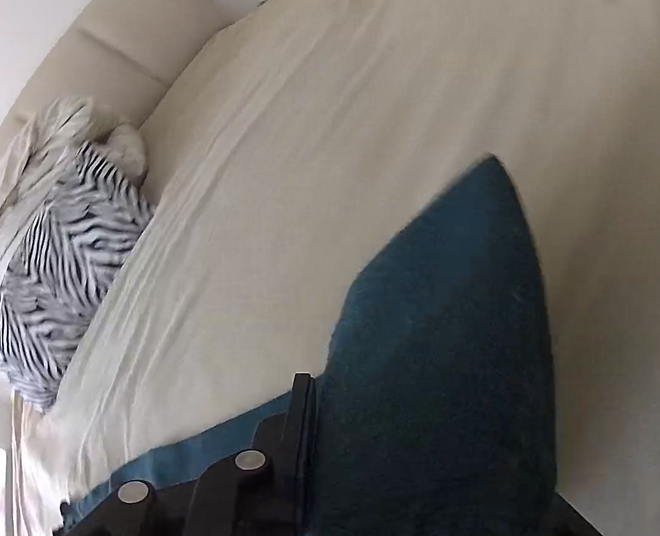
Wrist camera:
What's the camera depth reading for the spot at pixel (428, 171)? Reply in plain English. 9.4 in, roughly.
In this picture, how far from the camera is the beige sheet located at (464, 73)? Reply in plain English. Around 10.3 in.
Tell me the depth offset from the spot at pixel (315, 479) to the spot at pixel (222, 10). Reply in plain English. By about 58.5 in.
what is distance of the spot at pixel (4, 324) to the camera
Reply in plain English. Maybe 22.8 in.
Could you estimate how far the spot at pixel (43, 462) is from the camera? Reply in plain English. The camera is 19.6 in from the spot at pixel (43, 462).
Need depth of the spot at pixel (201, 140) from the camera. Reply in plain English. I'd say 25.3 in.
